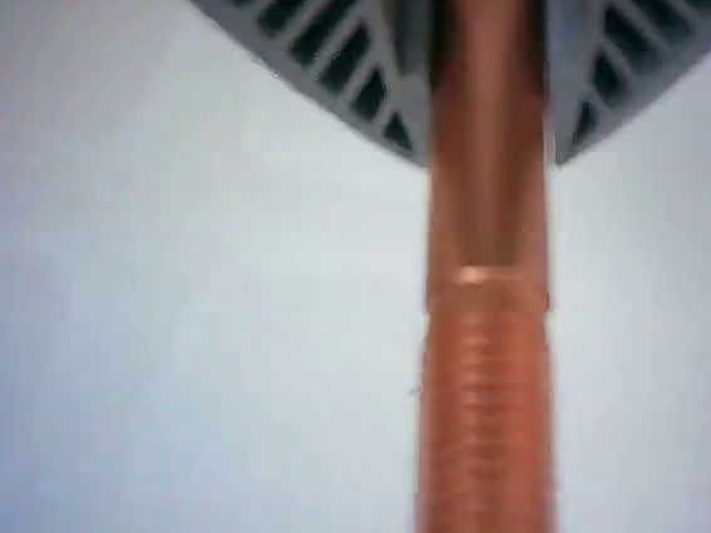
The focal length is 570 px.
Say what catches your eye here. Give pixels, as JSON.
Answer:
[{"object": "copper bolt", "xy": [487, 348]}]

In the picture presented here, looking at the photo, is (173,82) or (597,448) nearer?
(173,82)

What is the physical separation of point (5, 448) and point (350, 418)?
130mm

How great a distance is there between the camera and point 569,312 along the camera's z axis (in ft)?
0.715

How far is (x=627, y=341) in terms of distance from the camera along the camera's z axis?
229 mm

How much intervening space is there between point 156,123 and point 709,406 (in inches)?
9.76

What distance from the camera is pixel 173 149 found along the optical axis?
0.554 ft

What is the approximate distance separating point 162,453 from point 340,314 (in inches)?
3.61

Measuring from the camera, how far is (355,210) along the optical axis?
0.186 metres

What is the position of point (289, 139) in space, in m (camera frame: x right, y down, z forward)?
(-0.020, -0.039, 0.173)

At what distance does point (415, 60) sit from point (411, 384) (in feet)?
0.546

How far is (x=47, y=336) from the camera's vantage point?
0.625 ft

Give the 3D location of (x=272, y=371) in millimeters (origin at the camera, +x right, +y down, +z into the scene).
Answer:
(-31, 39, 211)

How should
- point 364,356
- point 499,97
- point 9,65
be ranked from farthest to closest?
point 364,356 → point 9,65 → point 499,97

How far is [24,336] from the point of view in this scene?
7.45 inches

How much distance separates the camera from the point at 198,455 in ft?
0.736

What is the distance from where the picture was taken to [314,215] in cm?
18.5

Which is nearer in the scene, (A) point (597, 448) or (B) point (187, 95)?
(B) point (187, 95)
